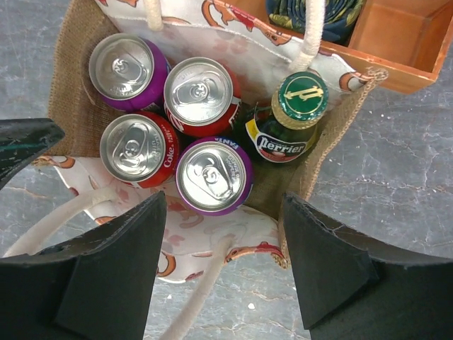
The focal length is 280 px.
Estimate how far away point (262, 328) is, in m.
0.319
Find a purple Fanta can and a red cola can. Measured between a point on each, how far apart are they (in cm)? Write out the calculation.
Purple Fanta can: pixel (214, 171), depth ≈ 21.1 cm
Red cola can: pixel (202, 91), depth ≈ 21.1 cm
Offset in the image plane ≈ 6.2 cm
Depth offset = 21.1 - 21.1 = 0.0 cm
Straight-line distance = √(offset in the image plane² + depth offset²) = √(6.2² + 0.0²) = 6.2 cm
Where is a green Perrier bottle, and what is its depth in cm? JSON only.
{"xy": [302, 103], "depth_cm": 13.3}
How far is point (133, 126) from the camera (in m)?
0.215
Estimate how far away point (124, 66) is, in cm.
21.7
